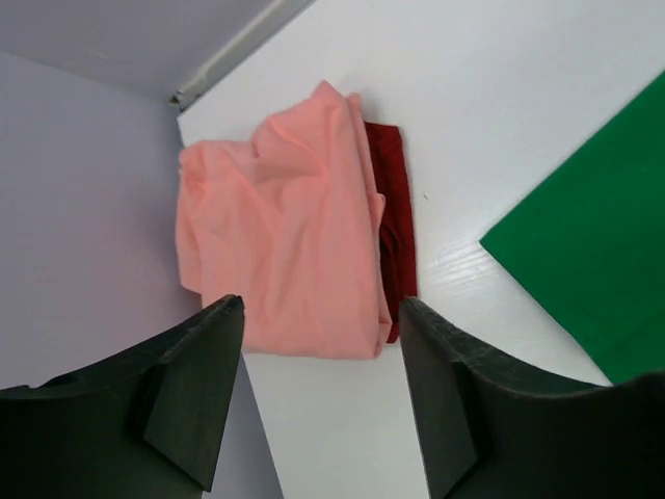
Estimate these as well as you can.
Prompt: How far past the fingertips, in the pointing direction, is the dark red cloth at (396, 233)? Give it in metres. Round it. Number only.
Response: 0.17

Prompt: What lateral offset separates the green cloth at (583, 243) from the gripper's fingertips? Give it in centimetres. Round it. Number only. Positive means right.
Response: 19

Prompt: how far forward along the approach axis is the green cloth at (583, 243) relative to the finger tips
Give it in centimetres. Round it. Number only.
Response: 12

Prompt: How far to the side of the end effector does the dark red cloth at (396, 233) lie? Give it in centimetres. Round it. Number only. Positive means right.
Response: 6

